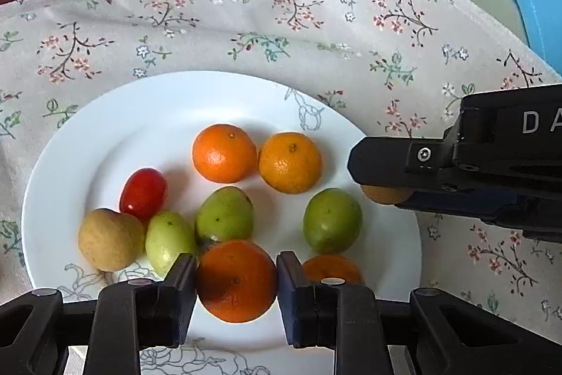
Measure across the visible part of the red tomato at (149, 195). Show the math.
Actual size: about 2.1 cm
Endpoints: (125, 184), (164, 202)
Size in pixels = sqrt((164 - 125)^2 + (202 - 184)^2) = 43 px
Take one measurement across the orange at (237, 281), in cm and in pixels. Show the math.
Actual size: about 2.8 cm
Endpoints: (237, 240), (237, 323)
Size in pixels = 323 - 240 = 83 px
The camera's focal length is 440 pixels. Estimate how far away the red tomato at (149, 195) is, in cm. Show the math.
Distance from the camera = focal length * actual size / size in pixels = 440 * 2.1 / 43 = 21.5 cm
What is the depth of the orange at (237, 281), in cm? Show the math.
Distance from the camera = focal length * actual size / size in pixels = 440 * 2.8 / 83 = 14.8 cm
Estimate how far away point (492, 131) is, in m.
0.098
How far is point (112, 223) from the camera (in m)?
0.181
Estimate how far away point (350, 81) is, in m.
0.329
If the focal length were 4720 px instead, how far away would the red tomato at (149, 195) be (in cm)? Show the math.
Distance from the camera = focal length * actual size / size in pixels = 4720 * 2.1 / 43 = 230.5 cm
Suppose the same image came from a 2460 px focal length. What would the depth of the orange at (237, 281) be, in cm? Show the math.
Distance from the camera = focal length * actual size / size in pixels = 2460 * 2.8 / 83 = 83.0 cm
